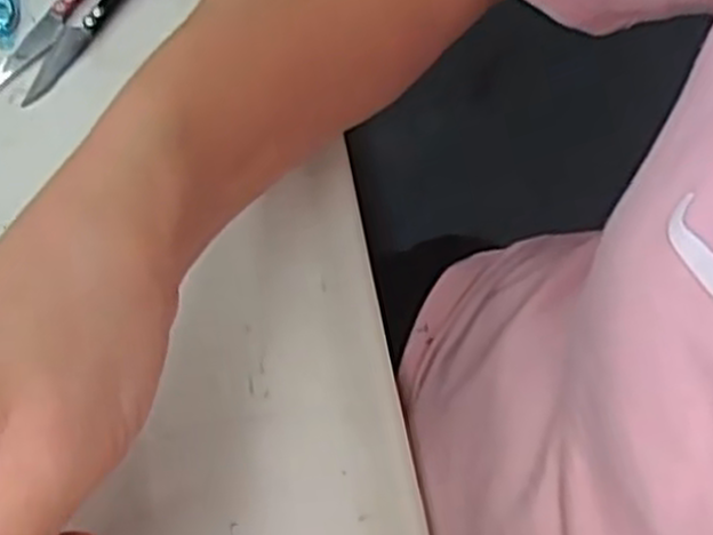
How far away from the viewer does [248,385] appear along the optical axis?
0.945 ft

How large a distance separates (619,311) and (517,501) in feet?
0.323

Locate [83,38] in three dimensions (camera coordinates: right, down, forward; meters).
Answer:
(-0.105, -0.088, 0.342)

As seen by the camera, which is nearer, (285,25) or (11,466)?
(11,466)

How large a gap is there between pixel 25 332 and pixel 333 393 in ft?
0.419

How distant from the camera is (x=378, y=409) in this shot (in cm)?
28.9

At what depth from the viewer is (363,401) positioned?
290mm

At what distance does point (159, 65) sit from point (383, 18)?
91 mm

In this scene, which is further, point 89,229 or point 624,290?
point 624,290

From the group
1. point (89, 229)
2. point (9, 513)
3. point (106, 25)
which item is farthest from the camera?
point (106, 25)

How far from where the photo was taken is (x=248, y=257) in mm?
306

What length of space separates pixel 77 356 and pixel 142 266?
0.028 metres

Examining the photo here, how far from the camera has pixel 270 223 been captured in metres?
0.311

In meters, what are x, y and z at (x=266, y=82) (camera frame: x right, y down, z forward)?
(-0.027, -0.053, 0.263)

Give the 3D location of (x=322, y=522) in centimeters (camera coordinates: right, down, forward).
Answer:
(-1.0, 7.8, 26.9)

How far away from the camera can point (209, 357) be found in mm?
289

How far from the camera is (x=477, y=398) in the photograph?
0.384 m

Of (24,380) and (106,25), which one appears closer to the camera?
(24,380)

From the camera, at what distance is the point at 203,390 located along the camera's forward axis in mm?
283

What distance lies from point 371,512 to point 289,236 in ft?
0.323

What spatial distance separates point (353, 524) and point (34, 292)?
0.130m

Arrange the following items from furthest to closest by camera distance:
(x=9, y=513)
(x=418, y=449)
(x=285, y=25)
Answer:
(x=418, y=449), (x=285, y=25), (x=9, y=513)

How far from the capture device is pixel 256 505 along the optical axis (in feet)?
0.883
